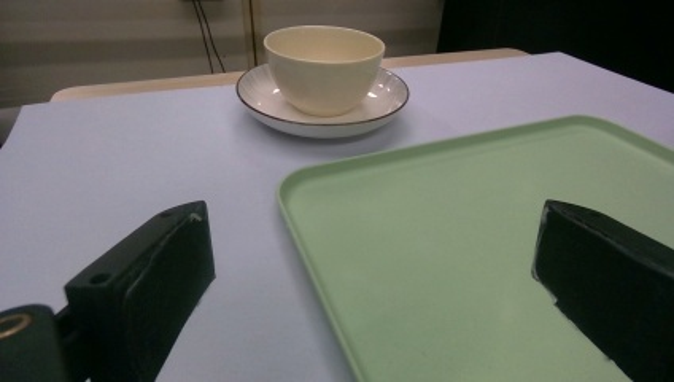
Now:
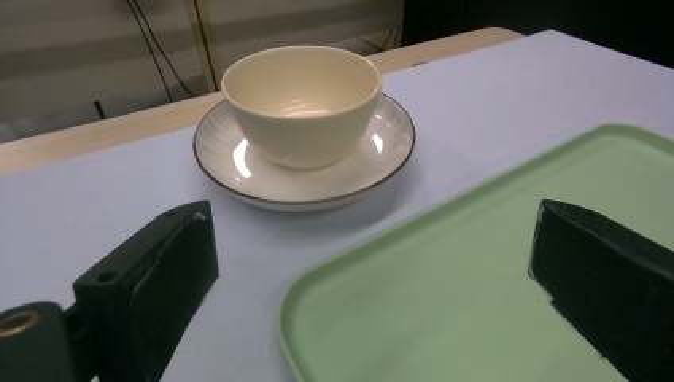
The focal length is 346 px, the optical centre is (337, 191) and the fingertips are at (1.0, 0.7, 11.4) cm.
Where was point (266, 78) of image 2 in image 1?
[299, 46]
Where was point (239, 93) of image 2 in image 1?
[278, 47]
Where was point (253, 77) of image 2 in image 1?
[290, 40]
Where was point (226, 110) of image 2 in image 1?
[264, 69]
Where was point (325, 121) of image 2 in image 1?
[334, 66]
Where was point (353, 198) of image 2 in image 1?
[353, 129]
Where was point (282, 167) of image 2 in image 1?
[301, 113]
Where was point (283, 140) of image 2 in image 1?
[304, 80]
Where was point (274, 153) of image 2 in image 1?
[296, 94]
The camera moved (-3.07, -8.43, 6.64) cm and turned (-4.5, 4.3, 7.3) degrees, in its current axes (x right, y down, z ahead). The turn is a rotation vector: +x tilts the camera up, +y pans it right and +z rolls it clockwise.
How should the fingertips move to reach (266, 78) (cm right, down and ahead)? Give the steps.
Same point in image 1: (299, 46)
Lens distortion: small
Corrected for the turn = (299, 46) rotated by (4.5, -4.3, -7.3) degrees = (250, 19)
Parallax in y = 19 - 78 = -59 px
Pixels from centre = 19 - 191 = -172 px
Depth = (focal length · move down - pixels from centre · move ahead) / parallax = (346 · (-8.43) - (-172) · 6.64) / (-59) = (-2916.78 - (-1142.08)) / (-59) = -1774.7 / (-59) = 30.1 cm
Right of the camera = (x - centre x) · depth / focal length = (266 - 337) · 30.1 / 346 = -6.2 cm
Down from the camera = (y - centre y) · depth / focal length = (78 - 191) · 30.1 / 346 = -9.8 cm
Offset = (right, down, depth) - fingertips = (-6.2, -9.8, 30.1) - (1.0, 0.7, 11.4) = (-7.2, -10.5, 18.7) cm
Between the fingers? no
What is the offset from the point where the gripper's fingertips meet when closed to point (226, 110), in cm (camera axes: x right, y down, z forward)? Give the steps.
Same point in image 1: (264, 69)
Lens distortion: small
Corrected for the turn = (264, 69) rotated by (4.5, -4.3, -7.3) degrees = (216, 47)
Parallax in y = 47 - 110 = -63 px
Pixels from centre = 47 - 191 = -144 px
Depth = (focal length · move down - pixels from centre · move ahead) / parallax = (346 · (-8.43) - (-144) · 6.64) / (-63) = (-2916.78 - (-956.16)) / (-63) = -1960.62 / (-63) = 31.1 cm
Right of the camera = (x - centre x) · depth / focal length = (226 - 337) · 31.1 / 346 = -10.0 cm
Down from the camera = (y - centre y) · depth / focal length = (110 - 191) · 31.1 / 346 = -7.3 cm
Offset = (right, down, depth) - fingertips = (-10.0, -7.3, 31.1) - (1.0, 0.7, 11.4) = (-11.0, -8.0, 19.7) cm
Between the fingers? no
